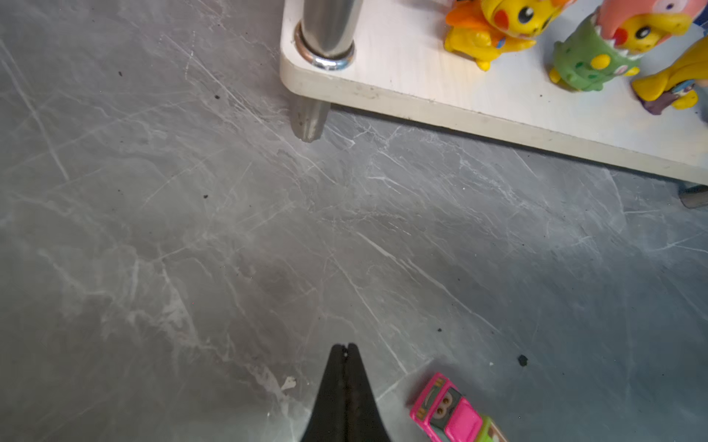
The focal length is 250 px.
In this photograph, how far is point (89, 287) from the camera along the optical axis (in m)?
0.124

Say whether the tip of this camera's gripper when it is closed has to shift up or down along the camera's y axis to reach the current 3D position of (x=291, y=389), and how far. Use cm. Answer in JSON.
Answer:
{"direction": "down", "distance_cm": 3.8}

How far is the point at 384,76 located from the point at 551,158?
0.741 ft

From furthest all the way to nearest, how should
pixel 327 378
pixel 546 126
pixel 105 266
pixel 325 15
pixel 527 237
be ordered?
1. pixel 527 237
2. pixel 546 126
3. pixel 105 266
4. pixel 325 15
5. pixel 327 378

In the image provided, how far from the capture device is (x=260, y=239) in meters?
0.153

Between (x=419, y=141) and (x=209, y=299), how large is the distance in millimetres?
186

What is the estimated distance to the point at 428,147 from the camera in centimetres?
21.0

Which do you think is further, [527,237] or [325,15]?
[527,237]

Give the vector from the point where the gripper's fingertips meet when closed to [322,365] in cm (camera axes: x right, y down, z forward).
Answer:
(-1.2, 3.0, 4.9)

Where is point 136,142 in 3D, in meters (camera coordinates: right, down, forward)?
(-0.125, -0.041, 0.149)

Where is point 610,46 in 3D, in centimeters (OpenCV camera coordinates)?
(15.0, -9.0, 14.0)

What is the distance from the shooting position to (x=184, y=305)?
0.133 metres

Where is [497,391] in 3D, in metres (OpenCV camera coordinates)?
(0.103, 0.111, 0.167)

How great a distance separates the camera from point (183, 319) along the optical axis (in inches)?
5.16

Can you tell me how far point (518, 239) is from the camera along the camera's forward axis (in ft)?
0.688

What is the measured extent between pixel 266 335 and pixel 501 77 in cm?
20.4

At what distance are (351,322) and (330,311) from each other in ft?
0.049

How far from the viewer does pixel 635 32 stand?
0.132m

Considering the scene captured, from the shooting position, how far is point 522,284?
0.197 m

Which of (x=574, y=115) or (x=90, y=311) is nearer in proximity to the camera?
(x=90, y=311)

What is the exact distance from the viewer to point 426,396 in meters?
0.145

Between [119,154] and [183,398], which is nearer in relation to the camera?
[183,398]

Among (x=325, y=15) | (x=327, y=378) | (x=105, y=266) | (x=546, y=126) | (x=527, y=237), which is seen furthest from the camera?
(x=527, y=237)

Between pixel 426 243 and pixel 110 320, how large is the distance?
18.9 centimetres

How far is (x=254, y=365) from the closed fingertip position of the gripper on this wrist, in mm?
67

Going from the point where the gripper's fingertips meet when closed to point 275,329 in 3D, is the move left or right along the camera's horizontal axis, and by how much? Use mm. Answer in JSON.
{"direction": "left", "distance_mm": 39}

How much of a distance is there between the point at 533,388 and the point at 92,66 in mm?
354
